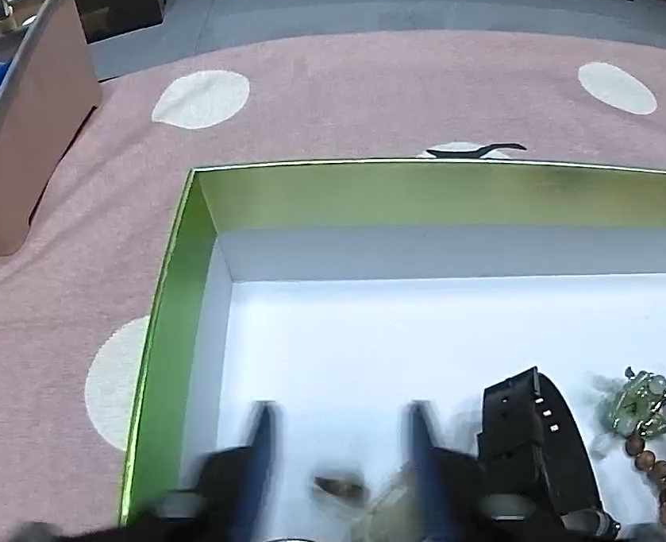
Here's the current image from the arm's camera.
**Question:** Estimate the depth separation of the point at (118, 9) relative to the point at (32, 197). (Unit: inches) Roughly is fine. Return JSON.
**Answer:** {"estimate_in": 40}

**Question:** I'd like to know which is nearer the camera: the point at (525, 68) or the point at (644, 248). Return JSON.
**Answer:** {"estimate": "point at (644, 248)"}

**Question:** How far away does the point at (660, 96) sit from the point where this was shot (inches)? Roughly is fine. Return JSON.
**Answer:** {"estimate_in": 13}

